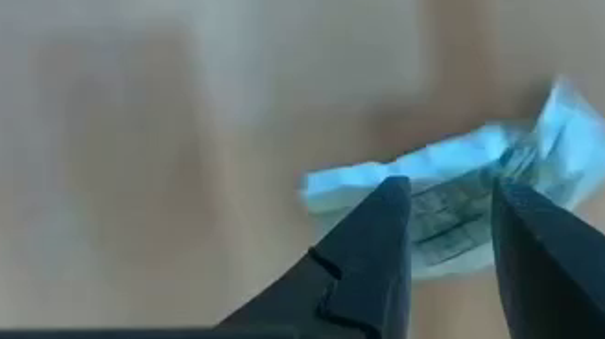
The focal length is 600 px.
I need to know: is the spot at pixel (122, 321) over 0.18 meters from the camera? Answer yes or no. No
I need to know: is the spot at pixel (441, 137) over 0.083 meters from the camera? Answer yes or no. Yes
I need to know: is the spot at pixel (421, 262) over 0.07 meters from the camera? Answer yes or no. Yes
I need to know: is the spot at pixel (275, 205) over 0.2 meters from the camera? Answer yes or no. No
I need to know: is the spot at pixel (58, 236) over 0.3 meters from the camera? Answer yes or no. No
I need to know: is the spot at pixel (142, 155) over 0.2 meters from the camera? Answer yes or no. No
